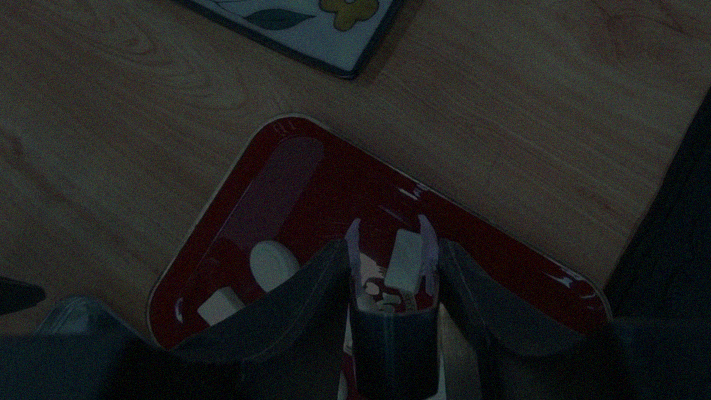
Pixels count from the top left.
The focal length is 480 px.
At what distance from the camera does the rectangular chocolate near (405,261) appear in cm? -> 28.0
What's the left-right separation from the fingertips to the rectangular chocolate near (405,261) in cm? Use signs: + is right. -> +0.9
